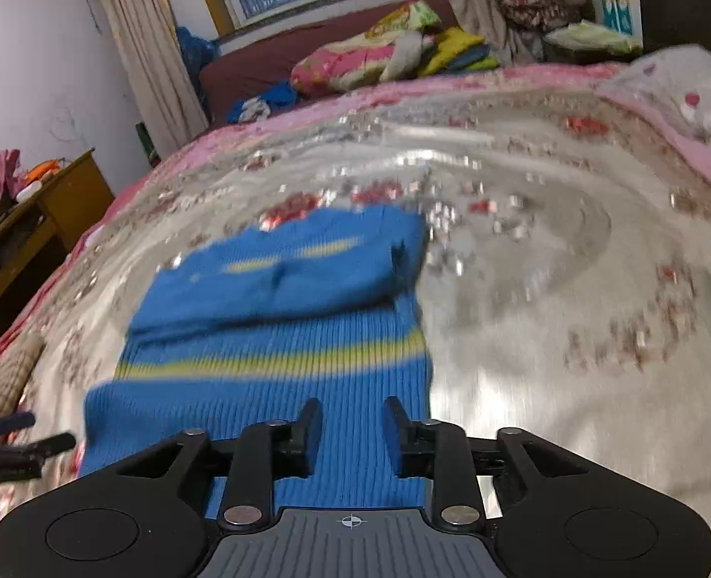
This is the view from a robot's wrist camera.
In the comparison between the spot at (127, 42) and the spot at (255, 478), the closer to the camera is the spot at (255, 478).
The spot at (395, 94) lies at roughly 94.9 cm from the camera.
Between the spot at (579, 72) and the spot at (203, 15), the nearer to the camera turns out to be the spot at (579, 72).
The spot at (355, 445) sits 23.1 cm from the camera.
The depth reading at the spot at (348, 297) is 31.2 cm.
